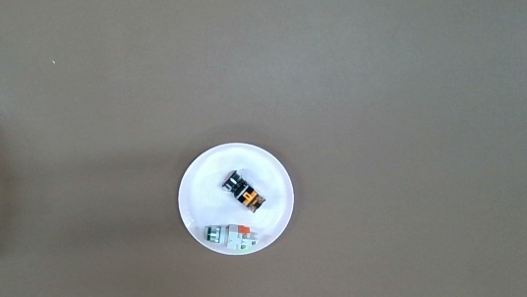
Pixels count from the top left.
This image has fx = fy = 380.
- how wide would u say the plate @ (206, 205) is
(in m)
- ~0.18 metres
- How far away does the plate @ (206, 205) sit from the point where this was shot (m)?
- ~0.63 metres
